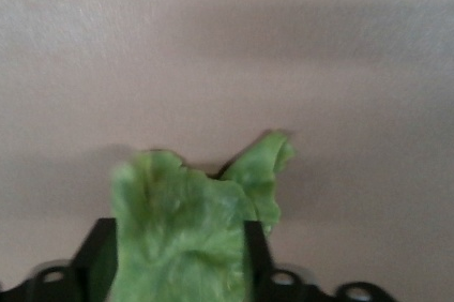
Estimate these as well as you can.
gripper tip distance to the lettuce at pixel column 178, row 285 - 6.1 centimeters
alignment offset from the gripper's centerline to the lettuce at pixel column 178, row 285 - left 0.3 centimeters; down 3.9 centimeters
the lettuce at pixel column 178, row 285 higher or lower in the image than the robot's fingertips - lower
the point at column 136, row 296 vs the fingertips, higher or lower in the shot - lower
